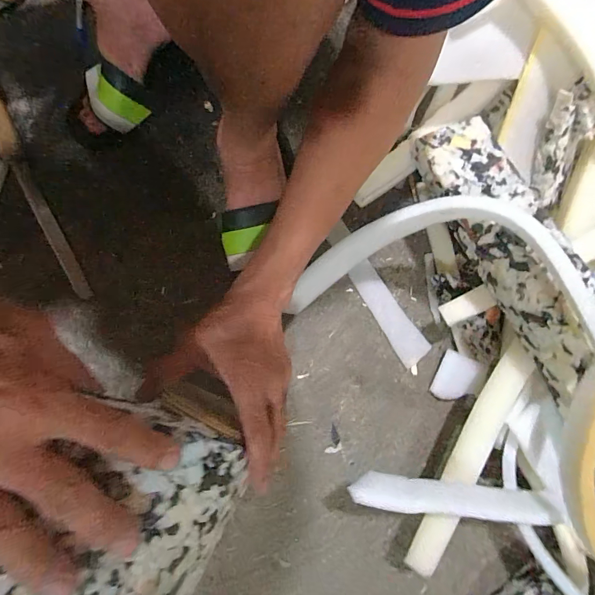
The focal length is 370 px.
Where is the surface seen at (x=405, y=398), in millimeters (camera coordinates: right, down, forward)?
(129, 120, 440)

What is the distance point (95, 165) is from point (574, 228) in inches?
24.02

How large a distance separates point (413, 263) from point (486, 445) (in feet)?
0.75

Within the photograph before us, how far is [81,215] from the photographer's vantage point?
503 mm

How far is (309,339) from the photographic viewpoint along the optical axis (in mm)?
457

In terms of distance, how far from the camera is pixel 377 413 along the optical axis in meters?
0.44

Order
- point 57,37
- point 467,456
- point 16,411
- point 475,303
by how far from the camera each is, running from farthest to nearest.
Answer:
point 57,37
point 475,303
point 467,456
point 16,411

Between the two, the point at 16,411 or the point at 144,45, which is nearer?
the point at 16,411

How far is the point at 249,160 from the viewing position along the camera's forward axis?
0.41 m

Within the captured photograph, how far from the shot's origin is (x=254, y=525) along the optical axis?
40.6cm

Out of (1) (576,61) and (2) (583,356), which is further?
(1) (576,61)

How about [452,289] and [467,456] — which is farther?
[452,289]

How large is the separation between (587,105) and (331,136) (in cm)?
28.5

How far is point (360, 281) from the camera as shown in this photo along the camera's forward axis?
1.538ft

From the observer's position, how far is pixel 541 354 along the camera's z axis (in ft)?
1.09

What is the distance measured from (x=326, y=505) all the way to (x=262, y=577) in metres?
0.10

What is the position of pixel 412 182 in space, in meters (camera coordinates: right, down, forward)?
(0.157, -0.156, 0.502)

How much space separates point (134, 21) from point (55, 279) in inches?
12.77

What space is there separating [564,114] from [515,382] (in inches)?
10.97

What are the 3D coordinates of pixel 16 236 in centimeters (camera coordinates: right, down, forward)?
(-37.3, -8.1, 49.0)

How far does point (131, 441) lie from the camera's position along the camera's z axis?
196 millimetres

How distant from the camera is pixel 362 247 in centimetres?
40.5

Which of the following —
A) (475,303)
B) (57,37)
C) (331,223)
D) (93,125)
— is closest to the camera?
(331,223)
